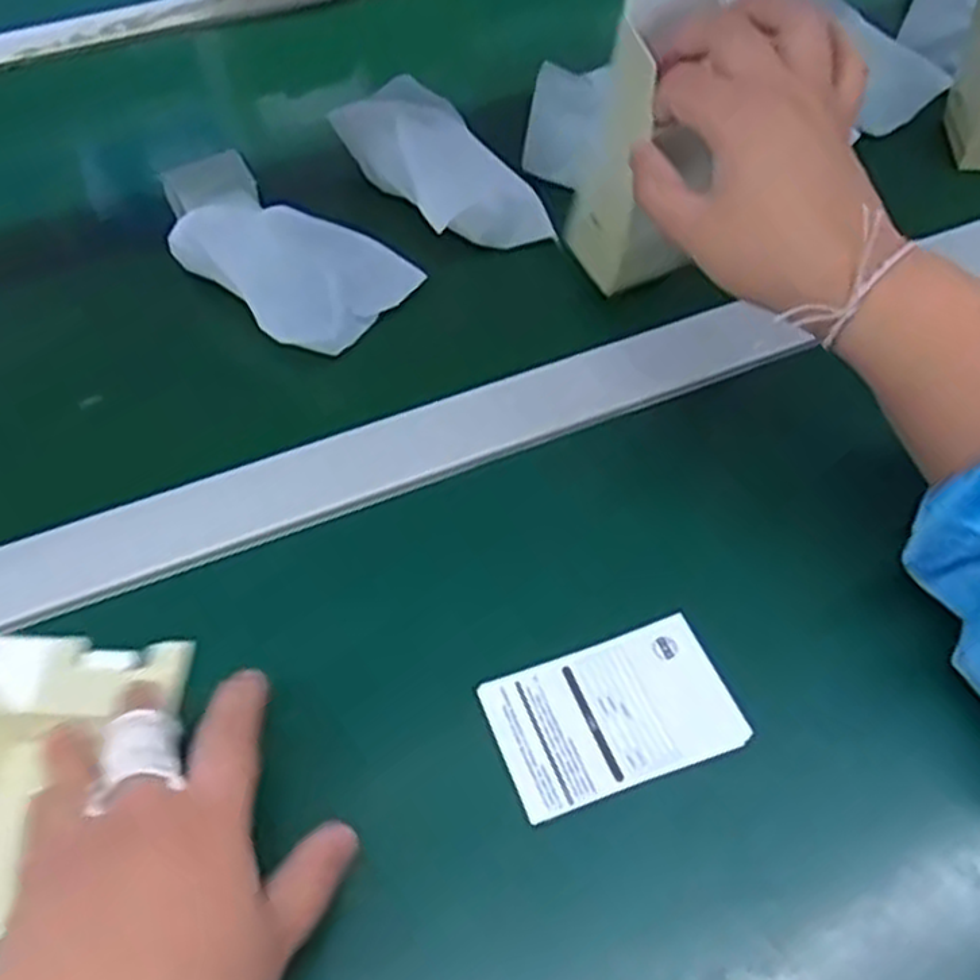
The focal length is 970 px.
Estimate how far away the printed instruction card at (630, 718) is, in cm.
36.4
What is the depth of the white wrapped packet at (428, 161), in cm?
53.1
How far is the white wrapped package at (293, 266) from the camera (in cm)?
49.9
